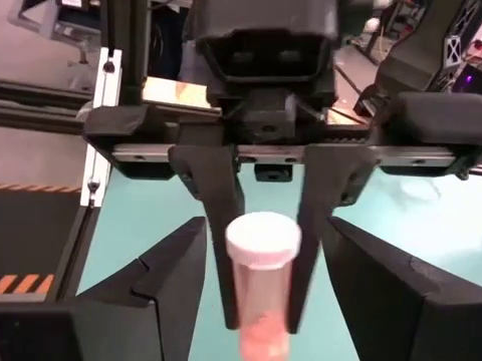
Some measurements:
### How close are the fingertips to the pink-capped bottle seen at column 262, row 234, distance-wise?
0.4 centimetres away.

